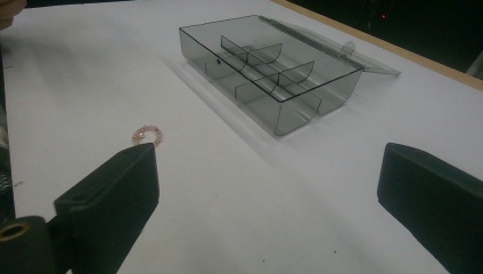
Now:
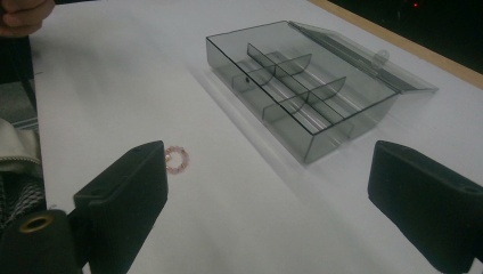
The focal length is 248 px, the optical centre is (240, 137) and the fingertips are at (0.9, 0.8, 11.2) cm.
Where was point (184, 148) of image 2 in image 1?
[157, 127]
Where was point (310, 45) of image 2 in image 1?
[279, 36]
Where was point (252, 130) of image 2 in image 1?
[226, 111]
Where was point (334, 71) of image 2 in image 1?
[304, 60]
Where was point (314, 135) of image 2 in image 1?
[282, 102]
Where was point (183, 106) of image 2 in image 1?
[158, 92]
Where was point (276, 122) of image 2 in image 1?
[249, 103]
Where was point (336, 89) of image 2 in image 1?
[306, 74]
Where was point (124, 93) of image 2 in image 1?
[97, 83]
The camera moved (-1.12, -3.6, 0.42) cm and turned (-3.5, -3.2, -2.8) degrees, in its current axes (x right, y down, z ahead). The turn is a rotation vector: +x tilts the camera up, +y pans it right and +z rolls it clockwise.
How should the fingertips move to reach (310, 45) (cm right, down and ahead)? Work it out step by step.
Match in image 1: (279, 36)
Lens distortion: small
Corrected for the turn = (279, 36) rotated by (3.5, 3.2, 2.8) degrees = (300, 19)
Parallax in y = 19 - 45 = -26 px
Pixels from centre = 19 - 137 = -118 px
Depth = (focal length × move down - pixels from centre × move ahead) / parallax = (248 × (-3.6) - (-118) × 0.42) / (-26) = (-892.8 - (-49.56)) / (-26) = -843.24 / (-26) = 32.4 cm
Right of the camera ≈ 9.2 cm
Down from the camera ≈ -12.2 cm
From the fingertips = (right, down, depth) - fingertips = (9.2, -12.2, 32.4) - (0.9, 0.8, 11.2) = (8.3, -13.0, 21.2) cm
If I closed now, would that point be between the fingertips? no
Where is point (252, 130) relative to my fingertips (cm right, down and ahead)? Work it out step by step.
Match in image 1: (226, 111)
Lens distortion: small
Corrected for the turn = (226, 111) rotated by (3.5, 3.2, 2.8) degrees = (241, 95)
Parallax in y = 95 - 130 = -35 px
Pixels from centre = 95 - 137 = -42 px
Depth = (focal length × move down - pixels from centre × move ahead) / parallax = (248 × (-3.6) - (-42) × 0.42) / (-35) = (-892.8 - (-17.64)) / (-35) = -875.16 / (-35) = 25.0 cm
Right of the camera = (x - centre x) × depth / focal length = (252 - 240) × 25.0 / 248 = 1.2 cm
Down from the camera = (y - centre y) × depth / focal length = (130 - 137) × 25.0 / 248 = -0.7 cm
From the fingertips = (right, down, depth) - fingertips = (1.2, -0.7, 25.0) - (0.9, 0.8, 11.2) = (0.3, -1.5, 13.8) cm
If I closed now, would that point be between the fingertips? no
